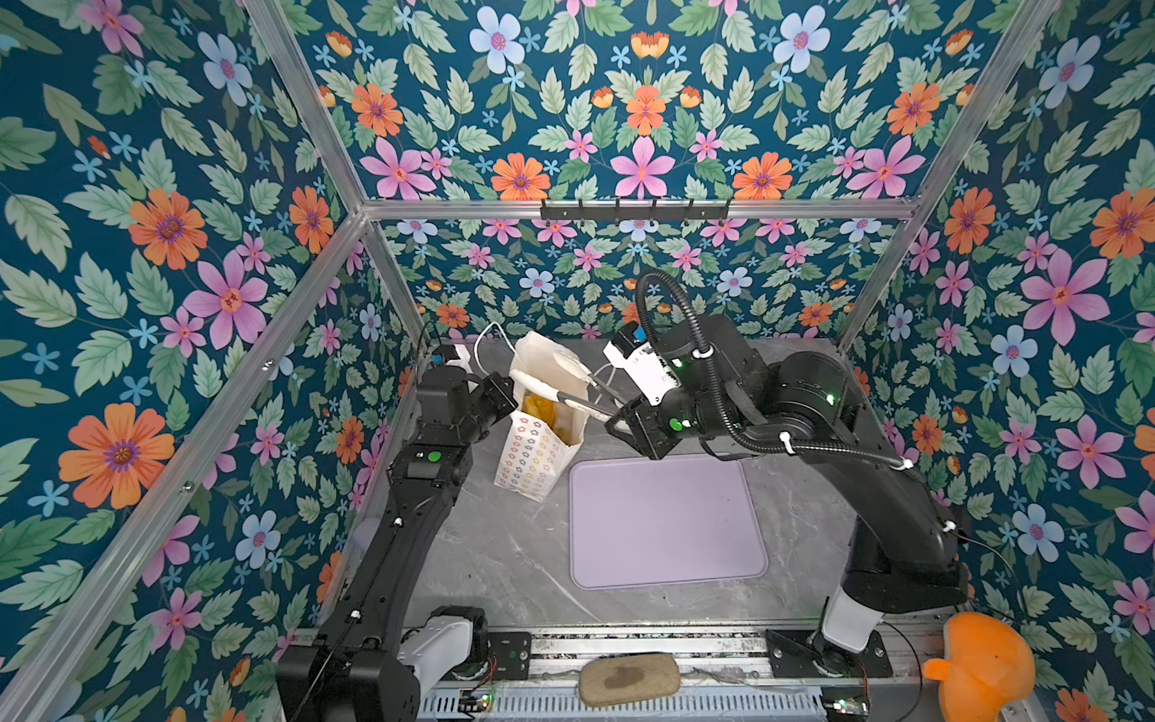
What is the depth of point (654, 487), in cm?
94.8
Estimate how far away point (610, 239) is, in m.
1.028
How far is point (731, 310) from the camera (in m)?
1.195
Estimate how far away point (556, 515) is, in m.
0.922
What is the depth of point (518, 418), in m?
0.744
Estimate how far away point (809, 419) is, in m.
0.358
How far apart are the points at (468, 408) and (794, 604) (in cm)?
68.7
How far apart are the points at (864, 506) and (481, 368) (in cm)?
57.3
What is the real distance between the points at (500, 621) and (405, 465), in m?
0.434
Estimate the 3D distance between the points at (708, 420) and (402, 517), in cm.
34.9
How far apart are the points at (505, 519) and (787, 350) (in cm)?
85.4
